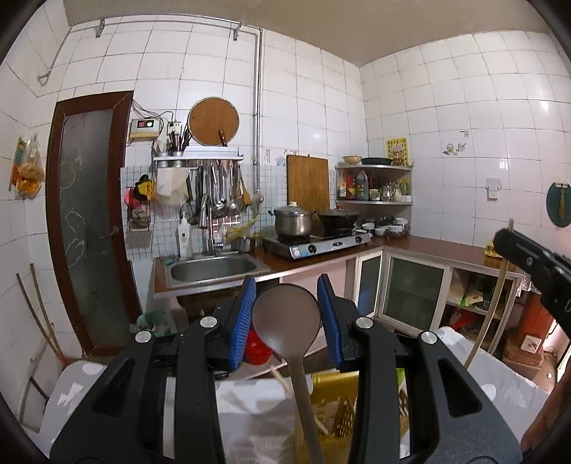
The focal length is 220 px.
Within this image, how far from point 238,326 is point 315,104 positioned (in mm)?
2095

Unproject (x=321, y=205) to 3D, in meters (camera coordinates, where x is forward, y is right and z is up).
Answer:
(1.900, 0.314, 0.194)

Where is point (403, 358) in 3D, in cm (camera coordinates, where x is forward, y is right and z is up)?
(6.1, 4.2, -4.7)

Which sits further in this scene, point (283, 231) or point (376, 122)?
point (376, 122)

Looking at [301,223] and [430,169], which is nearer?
[301,223]

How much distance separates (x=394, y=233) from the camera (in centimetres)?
175.4

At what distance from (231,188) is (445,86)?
6.869 ft

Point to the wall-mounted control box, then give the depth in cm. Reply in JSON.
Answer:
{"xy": [145, 127], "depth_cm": 107.5}

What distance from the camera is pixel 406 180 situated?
1.854 m

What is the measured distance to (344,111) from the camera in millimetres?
2000

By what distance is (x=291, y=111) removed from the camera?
1.666 metres

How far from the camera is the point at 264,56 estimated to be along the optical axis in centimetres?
146.0

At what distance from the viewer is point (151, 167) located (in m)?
1.168

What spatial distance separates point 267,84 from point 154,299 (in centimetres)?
183.9

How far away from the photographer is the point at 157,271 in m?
1.009

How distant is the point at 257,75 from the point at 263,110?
32.3 centimetres

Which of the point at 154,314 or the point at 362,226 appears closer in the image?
the point at 154,314

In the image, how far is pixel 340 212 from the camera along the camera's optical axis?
1.542 m
